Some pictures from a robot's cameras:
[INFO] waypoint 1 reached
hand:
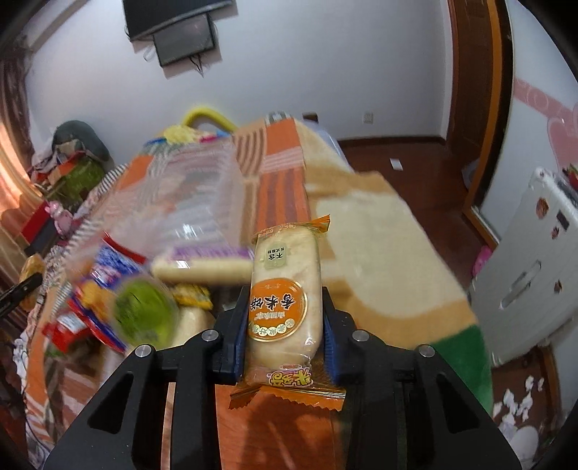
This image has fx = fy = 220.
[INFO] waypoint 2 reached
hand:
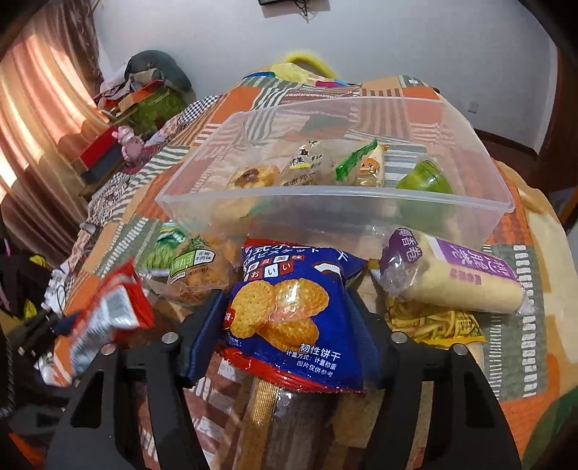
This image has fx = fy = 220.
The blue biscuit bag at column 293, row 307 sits 0.093 meters from the camera.
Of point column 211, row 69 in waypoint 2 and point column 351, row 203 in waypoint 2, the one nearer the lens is point column 351, row 203 in waypoint 2.
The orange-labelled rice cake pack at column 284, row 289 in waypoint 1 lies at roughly 0.100 meters from the camera.
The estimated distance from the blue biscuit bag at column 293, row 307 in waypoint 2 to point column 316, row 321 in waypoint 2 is 0.012 meters.
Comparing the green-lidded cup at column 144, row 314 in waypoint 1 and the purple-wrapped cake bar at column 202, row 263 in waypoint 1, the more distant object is the purple-wrapped cake bar.
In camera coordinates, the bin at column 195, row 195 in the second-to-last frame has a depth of 0.370 meters.
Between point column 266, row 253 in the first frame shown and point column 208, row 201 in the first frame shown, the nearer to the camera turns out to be point column 266, row 253 in the first frame shown.
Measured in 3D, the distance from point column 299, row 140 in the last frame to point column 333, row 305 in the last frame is 0.222 meters.
